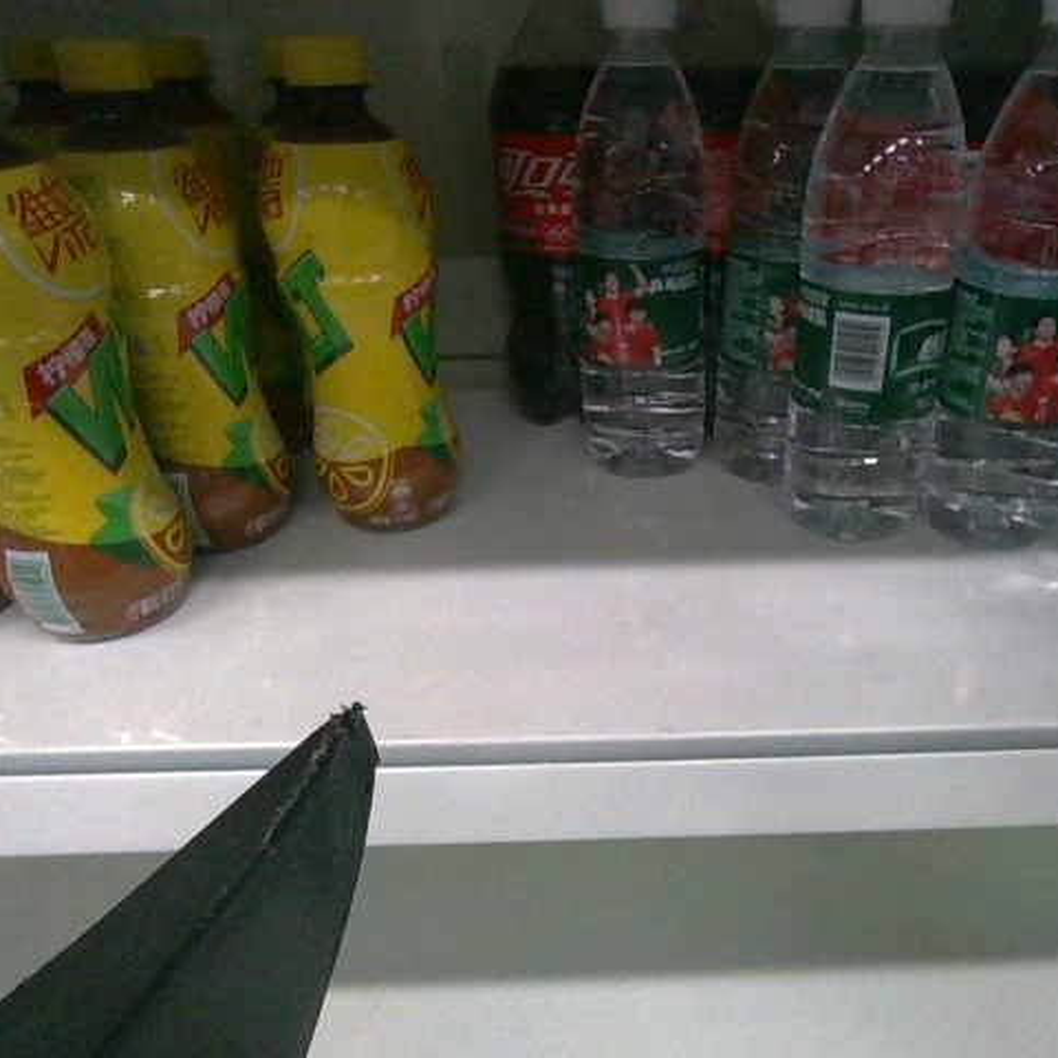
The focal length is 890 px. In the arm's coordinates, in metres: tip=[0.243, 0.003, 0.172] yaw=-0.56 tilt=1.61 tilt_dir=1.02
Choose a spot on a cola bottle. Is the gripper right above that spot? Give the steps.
Cola bottle: at (536, 199)
Spot straight below the gripper: below the image
Offset right in the image ≈ -0.071 m
Offset up in the image ≈ 0.407 m
Image right, in the arm's axes = (cos(yaw), sin(yaw)) = (cos(-0.56), sin(-0.56)) = (0.847, -0.531)
Image up, in the arm's axes = (-sin(yaw), cos(yaw)) = (0.531, 0.847)
Move = offset right * image right + offset up * image up = -0.071 * (0.847, -0.531) + 0.407 * (0.531, 0.847) = (0.156, 0.382) m
Goal = tip + move = (0.243, 0.003) + (0.156, 0.382) = (0.399, 0.385) m
Distance to move = sqrt(0.156^2 + 0.382^2) = 0.413 m
Lined up (within 0.02 m)? 0.413 >= 0.02, so no
